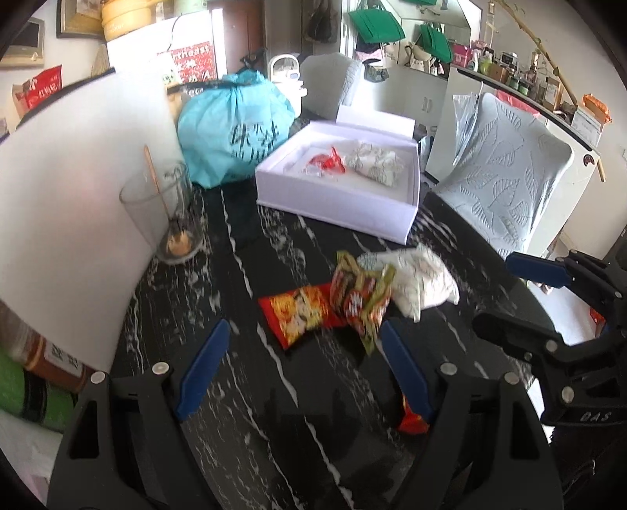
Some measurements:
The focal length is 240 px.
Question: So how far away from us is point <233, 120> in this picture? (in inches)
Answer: 12.0 inches

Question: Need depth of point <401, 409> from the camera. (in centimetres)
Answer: 17.5 centimetres

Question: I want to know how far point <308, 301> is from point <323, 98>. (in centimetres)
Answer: 70.2 centimetres

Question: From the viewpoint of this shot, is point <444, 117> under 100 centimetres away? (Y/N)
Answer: N

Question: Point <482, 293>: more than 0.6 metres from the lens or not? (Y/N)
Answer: N

